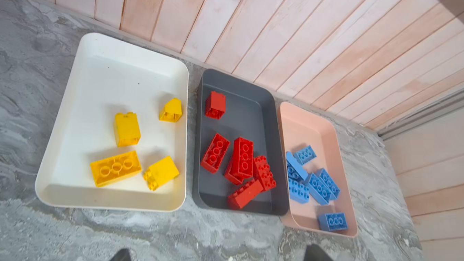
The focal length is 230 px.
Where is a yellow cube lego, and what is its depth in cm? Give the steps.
Position in the image: (171, 114)
Edges: (167, 121), (179, 99)
Span in pixels = √((179 − 167)² + (121 − 99)²) = 25 px
True span ≈ 4.3 cm
Depth = focal length × true span ÷ span in pixels = 230 × 4.3 ÷ 25 = 39.6 cm
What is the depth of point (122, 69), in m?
0.43
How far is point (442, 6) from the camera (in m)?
0.48
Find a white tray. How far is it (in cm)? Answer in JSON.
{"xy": [122, 78], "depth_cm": 42.7}
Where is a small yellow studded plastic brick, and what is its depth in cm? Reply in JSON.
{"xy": [111, 169], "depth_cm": 33.8}
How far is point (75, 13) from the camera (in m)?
0.47
